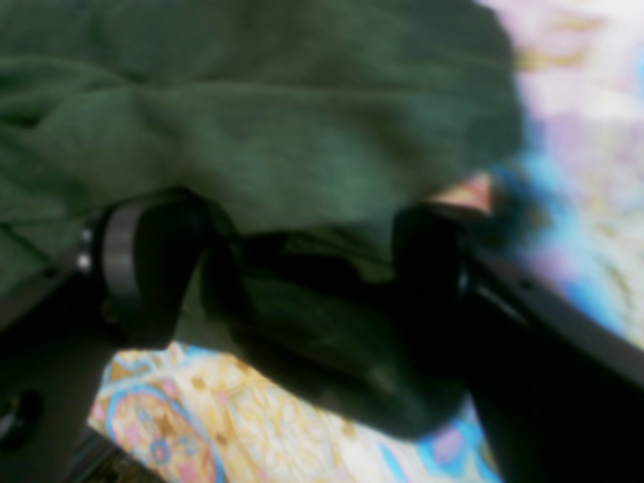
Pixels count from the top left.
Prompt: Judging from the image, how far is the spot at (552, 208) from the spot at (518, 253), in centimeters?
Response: 2.0 cm

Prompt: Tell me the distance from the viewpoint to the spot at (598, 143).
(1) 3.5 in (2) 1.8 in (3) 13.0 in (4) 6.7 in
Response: 1

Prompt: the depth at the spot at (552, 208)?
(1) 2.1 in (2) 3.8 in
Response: 2

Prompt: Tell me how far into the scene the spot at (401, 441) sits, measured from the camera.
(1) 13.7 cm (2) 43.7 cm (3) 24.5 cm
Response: 1

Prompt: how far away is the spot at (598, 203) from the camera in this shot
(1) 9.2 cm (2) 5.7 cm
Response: 1

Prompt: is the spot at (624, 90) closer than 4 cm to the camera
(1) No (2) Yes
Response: 1

